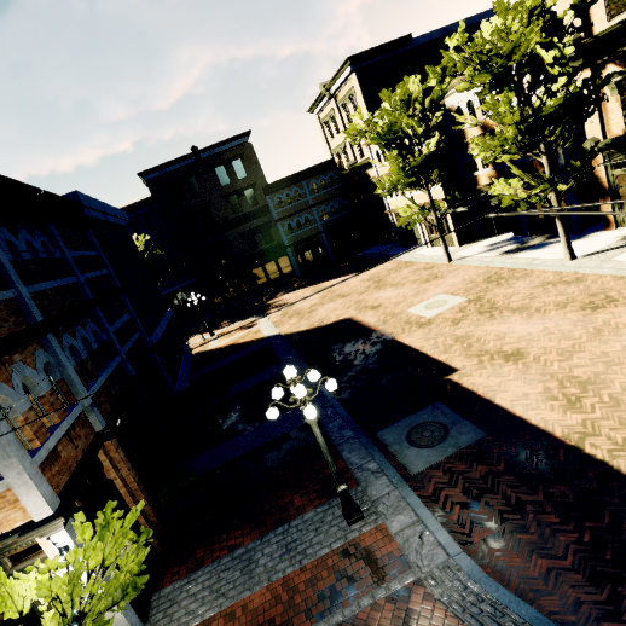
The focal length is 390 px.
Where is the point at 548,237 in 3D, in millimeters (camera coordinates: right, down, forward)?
(12342, -3997, 21188)

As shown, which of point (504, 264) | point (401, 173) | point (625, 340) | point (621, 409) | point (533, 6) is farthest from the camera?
point (401, 173)

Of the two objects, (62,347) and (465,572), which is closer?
(465,572)

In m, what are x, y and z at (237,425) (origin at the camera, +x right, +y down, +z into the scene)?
(-2.82, 4.17, 14.12)

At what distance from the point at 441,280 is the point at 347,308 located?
216 inches

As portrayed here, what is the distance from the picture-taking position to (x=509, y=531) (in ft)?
22.7

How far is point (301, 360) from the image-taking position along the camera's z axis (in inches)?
700

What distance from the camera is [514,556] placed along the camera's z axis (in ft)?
21.3

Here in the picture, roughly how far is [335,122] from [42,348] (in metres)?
35.5

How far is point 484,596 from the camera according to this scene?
5.96 metres

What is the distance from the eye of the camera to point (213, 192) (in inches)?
1497

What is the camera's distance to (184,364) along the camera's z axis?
22266mm

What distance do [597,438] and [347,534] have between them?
544 cm

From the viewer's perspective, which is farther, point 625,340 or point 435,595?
point 625,340

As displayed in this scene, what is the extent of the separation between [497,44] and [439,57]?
19.7 meters

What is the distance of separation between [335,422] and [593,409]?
21.1ft

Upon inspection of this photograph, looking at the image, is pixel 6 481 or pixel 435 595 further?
pixel 435 595

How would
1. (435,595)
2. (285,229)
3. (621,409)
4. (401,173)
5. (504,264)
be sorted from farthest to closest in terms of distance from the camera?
(285,229), (401,173), (504,264), (621,409), (435,595)

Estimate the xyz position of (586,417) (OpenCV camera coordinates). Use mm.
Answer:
(5943, 2277, 8754)

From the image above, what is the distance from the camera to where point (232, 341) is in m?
25.9

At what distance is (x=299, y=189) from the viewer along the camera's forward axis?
39.8 meters

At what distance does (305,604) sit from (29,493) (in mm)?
4997

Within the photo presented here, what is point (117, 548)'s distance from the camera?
443 cm
